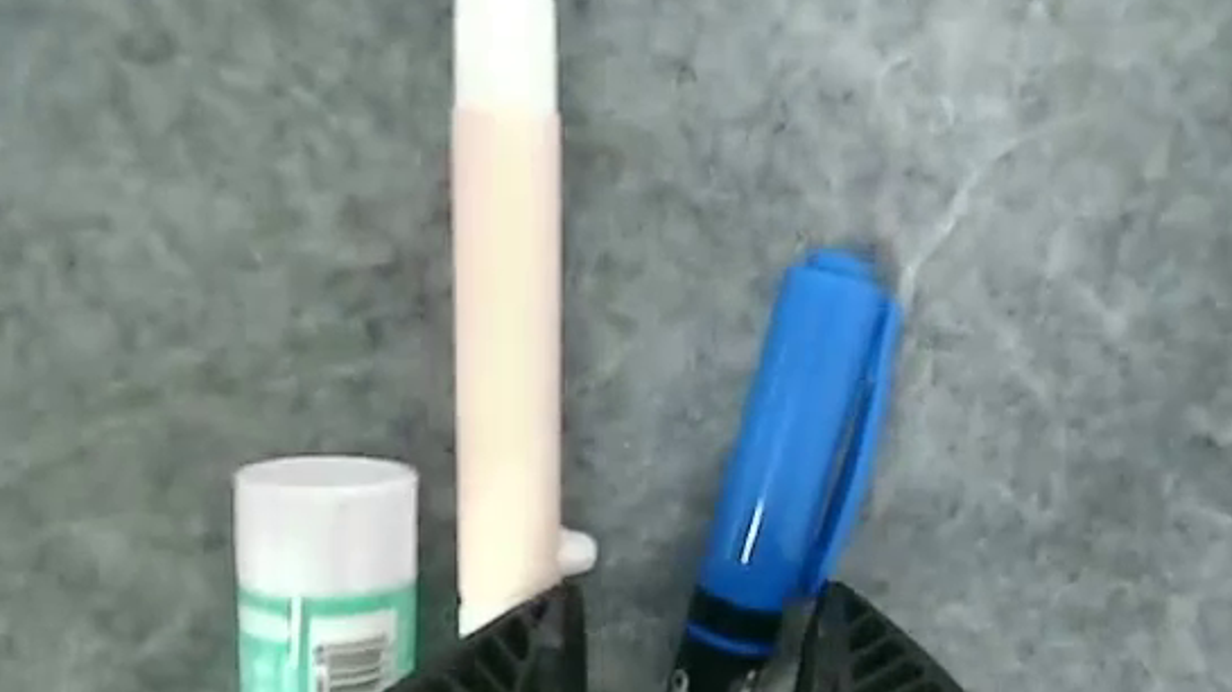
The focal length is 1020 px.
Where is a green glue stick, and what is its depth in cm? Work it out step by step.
Pixel: (324, 591)
Opposite edges: (238, 630), (417, 626)
Apparent size = sqrt((417 - 238)^2 + (630 - 626)^2) = 179 px
Actual size: about 1.9 cm
Depth = focal length * actual size / apparent size = 1020 * 1.9 / 179 = 10.8 cm
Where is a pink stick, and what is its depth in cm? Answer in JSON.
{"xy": [507, 249], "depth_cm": 11.5}
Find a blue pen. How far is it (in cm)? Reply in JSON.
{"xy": [794, 442], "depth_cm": 11.9}
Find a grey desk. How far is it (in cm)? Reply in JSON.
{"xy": [1090, 182], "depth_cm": 12.3}
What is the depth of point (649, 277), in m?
0.124
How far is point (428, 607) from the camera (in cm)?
12.9
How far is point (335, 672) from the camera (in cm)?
11.5
